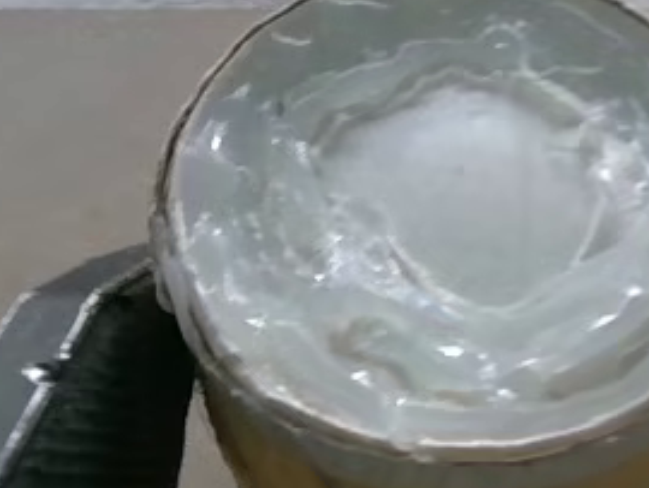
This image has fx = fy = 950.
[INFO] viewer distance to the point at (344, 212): 8.1 centimetres
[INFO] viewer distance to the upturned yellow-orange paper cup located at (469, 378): 7.0 centimetres
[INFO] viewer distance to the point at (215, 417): 7.9 centimetres
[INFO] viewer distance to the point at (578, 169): 7.9 centimetres
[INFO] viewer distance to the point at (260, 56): 8.6 centimetres
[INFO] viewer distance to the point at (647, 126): 8.0 centimetres
